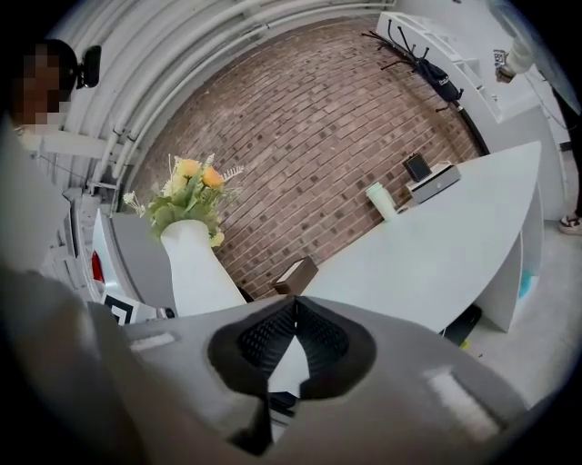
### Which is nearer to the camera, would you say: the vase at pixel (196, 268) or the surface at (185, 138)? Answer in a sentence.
Of the two, the vase at pixel (196, 268) and the surface at (185, 138), the one nearest the camera is the vase at pixel (196, 268).

